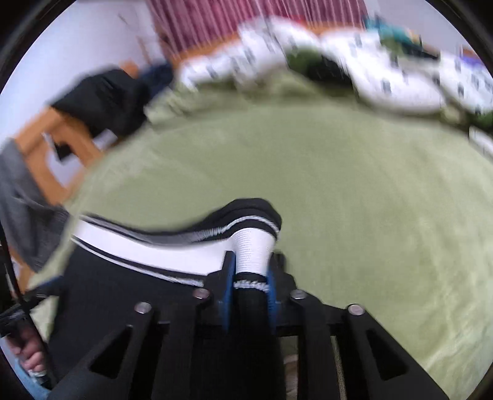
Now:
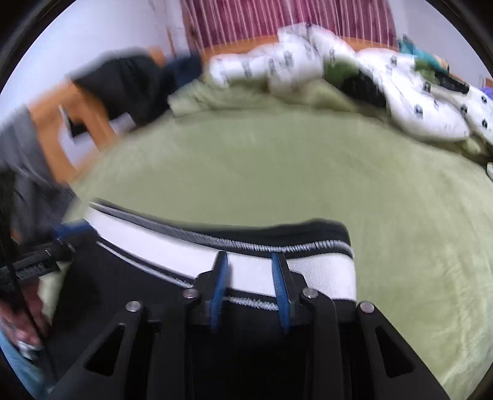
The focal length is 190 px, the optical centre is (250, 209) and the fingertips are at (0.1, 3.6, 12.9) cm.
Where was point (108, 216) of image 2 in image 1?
[99, 227]
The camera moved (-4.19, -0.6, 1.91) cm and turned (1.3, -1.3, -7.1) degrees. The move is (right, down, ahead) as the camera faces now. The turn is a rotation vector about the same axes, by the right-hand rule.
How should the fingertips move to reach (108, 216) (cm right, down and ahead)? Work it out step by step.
Same point in image 1: (99, 227)
Lens distortion: too large to triangulate
Depth ≈ 19.8 cm
Right of the camera ≈ -18.5 cm
Down from the camera ≈ 0.9 cm
From the fingertips = (right, down, depth) - fingertips = (-18.5, 0.9, 19.8) - (0.1, 3.6, 12.9) = (-18.6, -2.7, 6.9) cm
Between the fingers? no
